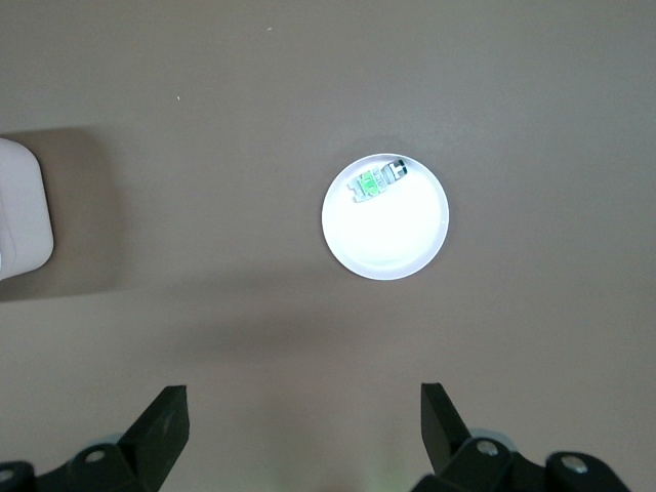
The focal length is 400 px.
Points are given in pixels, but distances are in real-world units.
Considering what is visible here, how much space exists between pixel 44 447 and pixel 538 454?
81.9 centimetres

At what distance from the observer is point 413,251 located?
1.951 feet

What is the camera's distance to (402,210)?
0.590 meters

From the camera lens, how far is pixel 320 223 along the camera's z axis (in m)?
0.600

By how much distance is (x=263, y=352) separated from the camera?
62.8 centimetres

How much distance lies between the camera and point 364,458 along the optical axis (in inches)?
25.37

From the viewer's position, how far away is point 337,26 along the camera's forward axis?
1.848 ft

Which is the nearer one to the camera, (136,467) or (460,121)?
(136,467)

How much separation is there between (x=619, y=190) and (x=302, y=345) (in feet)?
1.729

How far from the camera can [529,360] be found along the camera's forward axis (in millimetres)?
613

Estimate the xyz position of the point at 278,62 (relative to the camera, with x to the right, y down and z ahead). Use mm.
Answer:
(-76, -270, 573)

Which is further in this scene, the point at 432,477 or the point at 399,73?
the point at 399,73

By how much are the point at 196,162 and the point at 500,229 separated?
467 millimetres

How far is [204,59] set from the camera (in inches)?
22.70

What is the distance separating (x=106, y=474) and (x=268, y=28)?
601 mm

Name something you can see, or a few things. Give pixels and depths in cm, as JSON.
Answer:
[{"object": "counter", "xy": [511, 93], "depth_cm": 56.5}]

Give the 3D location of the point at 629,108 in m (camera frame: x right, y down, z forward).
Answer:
(0.427, -0.199, 0.561)

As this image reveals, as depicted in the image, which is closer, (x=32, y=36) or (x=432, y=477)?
(x=432, y=477)
